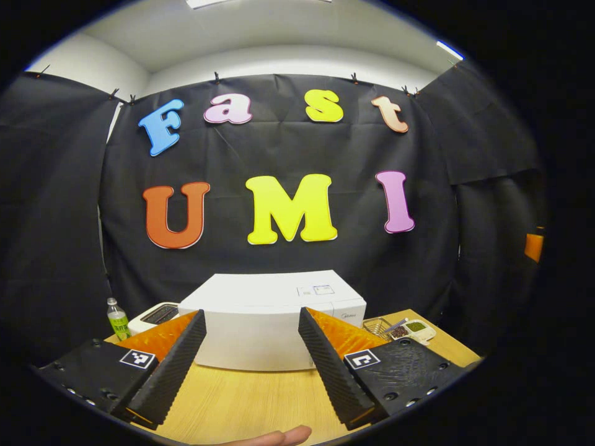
How far back from the lens is the small green bottle at pixel [118, 319]?
1) 29.0 cm
2) 51.6 cm
=> 1
What's the z-distance of the white toaster at pixel [154, 316] from the camera?
1) 23.8 cm
2) 35.0 cm
=> 2
Is distance camera to the spot at [118, 114] smaller than 24 cm?
1) No
2) Yes
=> 1
How far away from the viewer does the spot at [101, 166] sit?
1) 212.9 cm
2) 103.9 cm
3) 50.7 cm
=> 3
Guess how far the spot at [252, 341] is from the lens.
1) 32.2 cm
2) 45.6 cm
=> 1
Distance of the spot at [316, 100] from the lens?
1) 170.2 cm
2) 16.6 cm
3) 36.1 cm
4) 78.4 cm
=> 4
The spot at [139, 102] is how far from the camera?
1) 41.8 cm
2) 60.1 cm
=> 2
